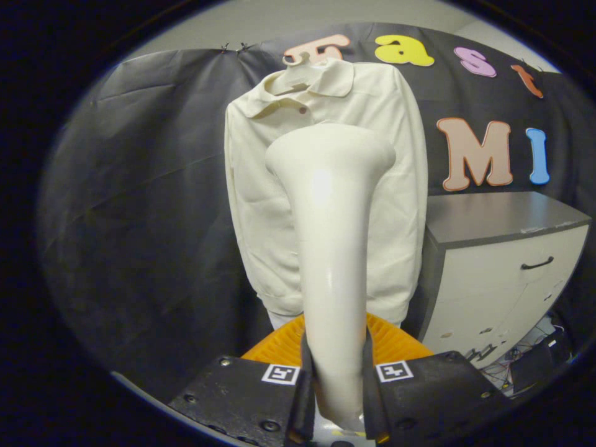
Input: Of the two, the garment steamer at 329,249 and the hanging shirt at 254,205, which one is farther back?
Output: hanging shirt
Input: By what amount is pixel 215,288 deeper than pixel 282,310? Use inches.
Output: 5
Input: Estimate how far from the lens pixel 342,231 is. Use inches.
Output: 4
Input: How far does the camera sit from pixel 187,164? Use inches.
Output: 20
